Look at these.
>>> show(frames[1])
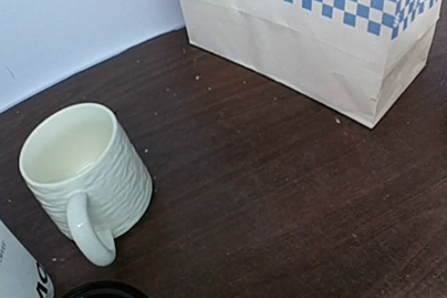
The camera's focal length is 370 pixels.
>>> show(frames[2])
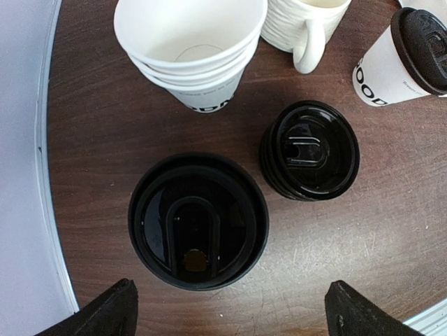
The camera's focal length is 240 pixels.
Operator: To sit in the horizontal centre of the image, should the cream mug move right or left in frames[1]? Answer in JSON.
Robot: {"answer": "right"}
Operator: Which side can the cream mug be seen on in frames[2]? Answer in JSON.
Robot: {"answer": "right"}
